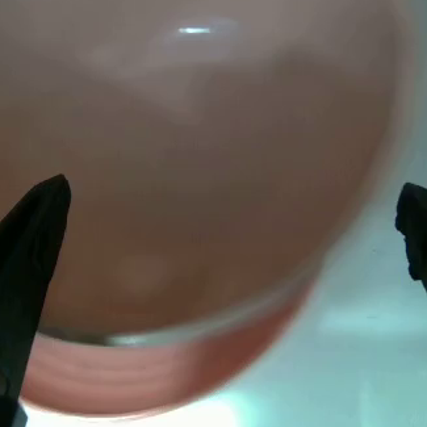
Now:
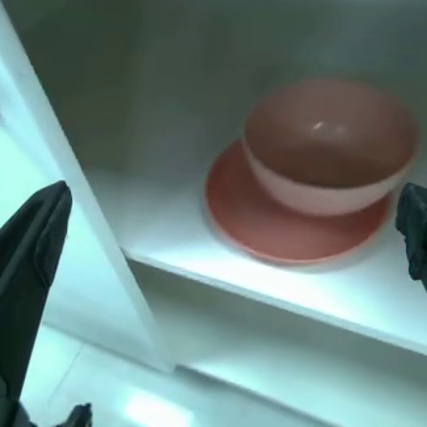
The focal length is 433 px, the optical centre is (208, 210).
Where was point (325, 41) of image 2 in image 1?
out of view
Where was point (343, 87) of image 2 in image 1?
out of view
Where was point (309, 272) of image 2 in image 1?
out of view
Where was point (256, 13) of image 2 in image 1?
out of view
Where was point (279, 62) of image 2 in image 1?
out of view
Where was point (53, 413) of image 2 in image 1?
out of view
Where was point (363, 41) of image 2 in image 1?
out of view
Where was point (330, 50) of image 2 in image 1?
out of view
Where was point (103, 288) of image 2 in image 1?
out of view
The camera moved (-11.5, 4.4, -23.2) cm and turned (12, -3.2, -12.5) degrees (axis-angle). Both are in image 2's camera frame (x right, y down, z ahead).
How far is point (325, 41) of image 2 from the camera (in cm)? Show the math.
In image 1: out of view, so can't triangulate
Depth by eye ≈ 50.2 cm
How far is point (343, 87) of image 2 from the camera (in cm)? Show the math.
In image 1: out of view, so can't triangulate
Depth by eye ≈ 37.2 cm
